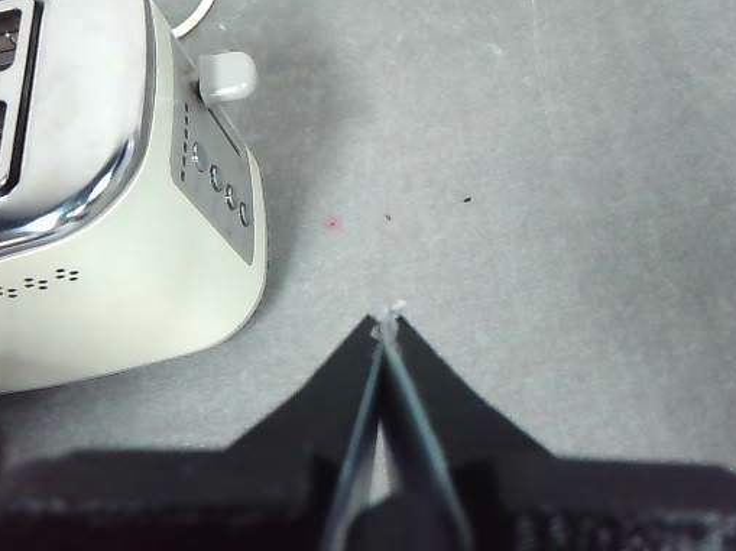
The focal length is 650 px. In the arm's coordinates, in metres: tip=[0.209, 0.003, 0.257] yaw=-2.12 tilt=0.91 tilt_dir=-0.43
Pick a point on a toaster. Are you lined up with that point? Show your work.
Toaster: at (96, 232)
Going straight down, the gripper lands at: (460, 484)
Error right in the picture ~ -0.128 m
Error up in the picture ~ 0.071 m
Picture right, in the arm's axes = (cos(yaw), sin(yaw)) = (cos(-2.12), sin(-2.12)) = (-0.522, -0.853)
Picture up, in the arm's axes = (-sin(yaw), cos(yaw)) = (0.853, -0.522)
Move = error right * picture right + error up * picture up = -0.128 * (-0.522, -0.853) + 0.071 * (0.853, -0.522) = (0.127, 0.072) m
Target = tip + move = (0.209, 0.003) + (0.127, 0.072) = (0.336, 0.075) m
Distance to move = sqrt(0.127**2 + 0.072**2) = 0.146 m
Lined up (within 0.02 m)? 0.146 >= 0.02, so no
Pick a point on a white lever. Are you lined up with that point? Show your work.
White lever: at (227, 74)
Going straight down, the gripper lands at: (460, 484)
Error right in the picture ~ -0.099 m
Error up in the picture ~ 0.170 m
Picture right, in the arm's axes = (cos(yaw), sin(yaw)) = (cos(-2.12), sin(-2.12)) = (-0.522, -0.853)
Picture up, in the arm's axes = (-sin(yaw), cos(yaw)) = (0.853, -0.522)
Move = error right * picture right + error up * picture up = -0.099 * (-0.522, -0.853) + 0.170 * (0.853, -0.522) = (0.197, -0.004) m
Target = tip + move = (0.209, 0.003) + (0.197, -0.004) = (0.406, -0.001) m
Distance to move = sqrt(0.197**2 + (-0.004)**2) = 0.197 m
Lined up (within 0.02 m)? 0.197 >= 0.02, so no
